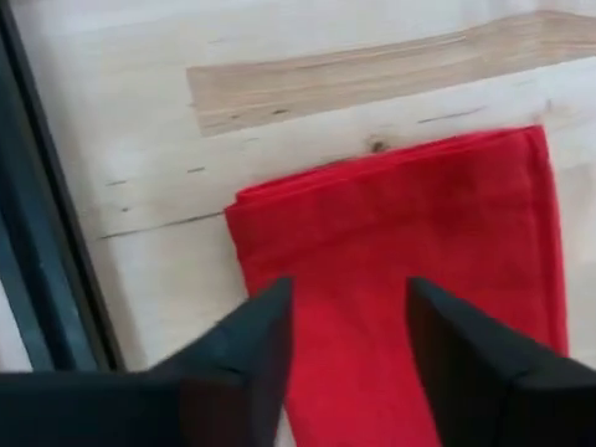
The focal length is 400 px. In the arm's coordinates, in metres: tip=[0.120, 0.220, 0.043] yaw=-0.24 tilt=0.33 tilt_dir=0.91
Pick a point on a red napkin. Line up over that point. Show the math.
Red napkin: pixel (436, 210)
Going straight down, the gripper lands at: (325, 268)
Error right in the image ≈ 0.046 m
Error up in the image ≈ 0.024 m
Image right, in the arm's axes = (cos(yaw), sin(yaw)) = (cos(-0.24), sin(-0.24)) = (0.971, -0.238)
Image up, in the arm's axes = (-sin(yaw), cos(yaw)) = (0.238, 0.971)
Move = error right · image right + error up · image up = 0.046 · (0.971, -0.238) + 0.024 · (0.238, 0.971) = (0.050, 0.012) m
New position = tip + move = (0.120, 0.220) + (0.050, 0.012) = (0.170, 0.232) m
Distance to move = √(0.050² + 0.012²) = 0.051 m
Lined up already (within 0.02 m)? 0.051 ≥ 0.02, so no
